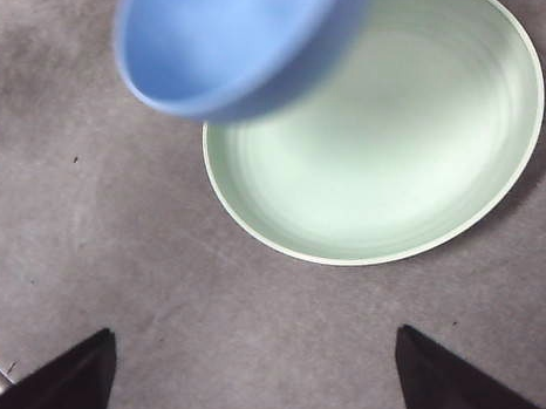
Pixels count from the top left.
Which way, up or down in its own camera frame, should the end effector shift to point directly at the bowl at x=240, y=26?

To aim directly at the bowl at x=240, y=26, the end effector must shift, in its own camera frame, up.

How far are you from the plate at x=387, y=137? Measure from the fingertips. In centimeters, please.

The Euclidean distance from the gripper fingertips to the plate at x=387, y=137 is 23.4 centimetres.

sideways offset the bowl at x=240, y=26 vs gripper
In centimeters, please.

Measured sideways from the fingers, the position of the bowl at x=240, y=26 is 0.9 centimetres left.

